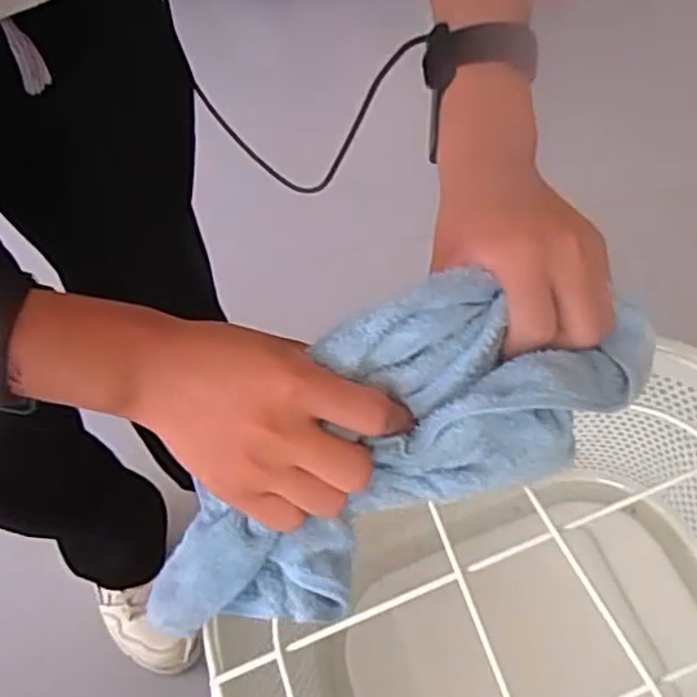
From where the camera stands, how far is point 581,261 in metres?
0.358

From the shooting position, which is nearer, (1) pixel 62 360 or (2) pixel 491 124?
(1) pixel 62 360

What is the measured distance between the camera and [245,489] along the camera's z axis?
33.6cm

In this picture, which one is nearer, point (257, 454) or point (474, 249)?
point (257, 454)

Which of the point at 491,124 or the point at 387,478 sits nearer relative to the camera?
the point at 387,478

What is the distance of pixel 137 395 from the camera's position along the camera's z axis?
34.6 centimetres

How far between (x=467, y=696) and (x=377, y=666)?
6.1 centimetres

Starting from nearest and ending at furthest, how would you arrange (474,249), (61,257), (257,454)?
(257,454) < (474,249) < (61,257)

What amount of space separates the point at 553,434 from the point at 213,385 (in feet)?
0.523

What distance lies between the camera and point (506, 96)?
0.395 metres

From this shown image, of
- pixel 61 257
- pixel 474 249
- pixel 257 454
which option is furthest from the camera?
pixel 61 257

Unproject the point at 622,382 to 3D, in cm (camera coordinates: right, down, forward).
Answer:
(13.0, 1.6, 35.0)

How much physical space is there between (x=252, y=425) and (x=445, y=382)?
3.58 inches

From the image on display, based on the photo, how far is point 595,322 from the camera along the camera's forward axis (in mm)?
357

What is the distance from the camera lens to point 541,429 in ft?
1.134

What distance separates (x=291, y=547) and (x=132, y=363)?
11.4cm

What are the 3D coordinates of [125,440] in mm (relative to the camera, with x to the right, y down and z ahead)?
(-276, 114, 915)

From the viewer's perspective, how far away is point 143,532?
97.4 cm

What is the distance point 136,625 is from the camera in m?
0.936

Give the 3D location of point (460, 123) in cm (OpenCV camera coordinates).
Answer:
(6.0, -12.1, 39.7)

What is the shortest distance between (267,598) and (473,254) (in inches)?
7.60

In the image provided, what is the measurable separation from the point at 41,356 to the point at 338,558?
0.166 metres

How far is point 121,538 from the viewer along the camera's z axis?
95.2 cm
